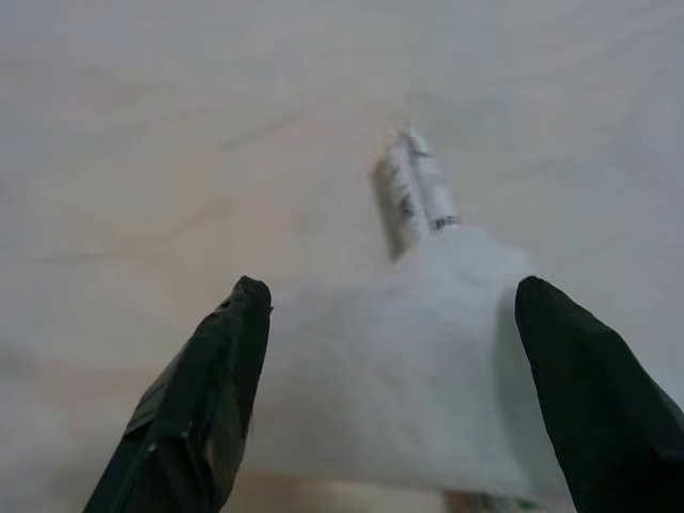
What is the distance between the point at [351, 327] and the tissue @ [401, 363], measured point to point in inches? Answer in a sentence. -> I get 0.7 inches.
In the actual world, the point at [563, 377] is how far from the point at [348, 307] in inches? Tell me briefly. -> About 2.1 inches.
Could you work out the distance between the point at [594, 492] and the point at [382, 300] in inches? Tell me briefly. -> About 2.3 inches apart.
